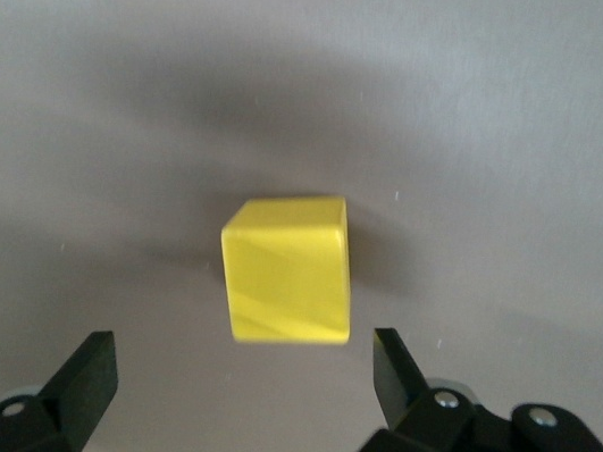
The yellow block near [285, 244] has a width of 5 cm.
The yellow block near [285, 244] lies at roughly 17 cm from the camera.
